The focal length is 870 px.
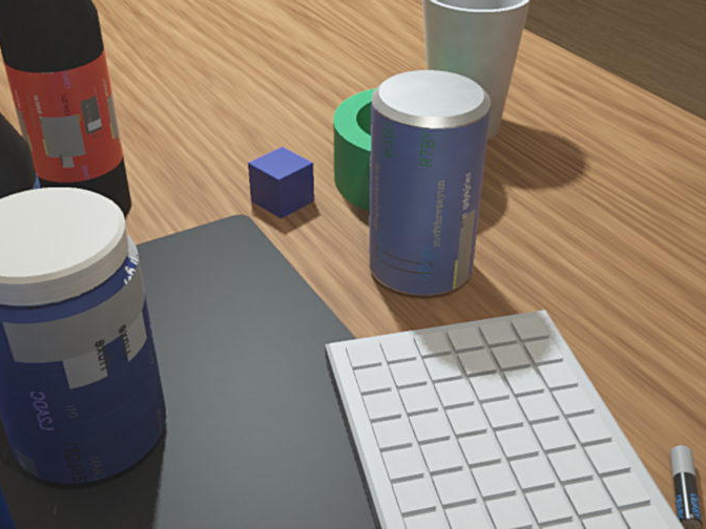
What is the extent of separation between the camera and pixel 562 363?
1.512ft

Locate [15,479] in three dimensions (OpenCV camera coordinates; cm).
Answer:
(-16.2, 10.3, 42.1)

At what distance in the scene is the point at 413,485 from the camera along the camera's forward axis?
1.302 feet

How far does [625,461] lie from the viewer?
1.339ft

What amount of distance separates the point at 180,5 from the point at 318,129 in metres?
0.309

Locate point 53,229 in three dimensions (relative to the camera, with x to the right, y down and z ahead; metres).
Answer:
(-0.126, -0.015, 0.370)

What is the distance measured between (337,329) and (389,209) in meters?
0.076

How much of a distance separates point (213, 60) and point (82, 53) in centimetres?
29.6

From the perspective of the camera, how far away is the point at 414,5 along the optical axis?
3.020 ft

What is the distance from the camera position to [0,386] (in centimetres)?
38.2

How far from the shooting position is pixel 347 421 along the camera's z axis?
0.440m

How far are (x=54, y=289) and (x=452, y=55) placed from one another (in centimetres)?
38.4

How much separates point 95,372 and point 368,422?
13.4cm

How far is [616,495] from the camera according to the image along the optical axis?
0.392 metres

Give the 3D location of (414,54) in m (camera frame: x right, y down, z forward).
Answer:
(0.058, -0.198, 0.821)

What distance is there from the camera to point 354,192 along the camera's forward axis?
608mm

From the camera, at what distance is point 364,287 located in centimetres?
54.0
